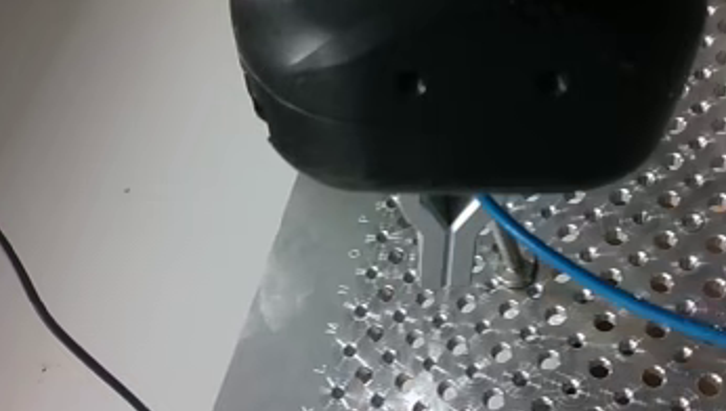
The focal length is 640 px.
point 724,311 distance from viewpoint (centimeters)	24
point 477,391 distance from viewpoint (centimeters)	27
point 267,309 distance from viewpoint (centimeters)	32
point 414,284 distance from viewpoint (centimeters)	30
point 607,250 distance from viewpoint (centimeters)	27
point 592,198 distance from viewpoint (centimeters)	29
